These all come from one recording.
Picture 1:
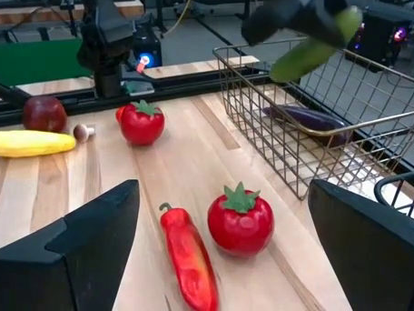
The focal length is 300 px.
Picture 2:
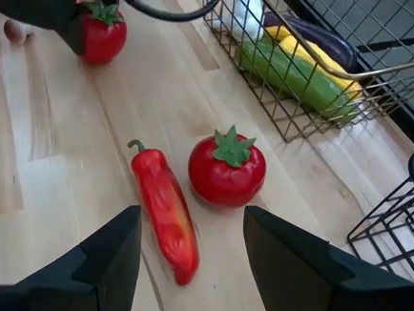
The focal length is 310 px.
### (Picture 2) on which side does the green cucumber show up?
right

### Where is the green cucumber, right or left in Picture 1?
right

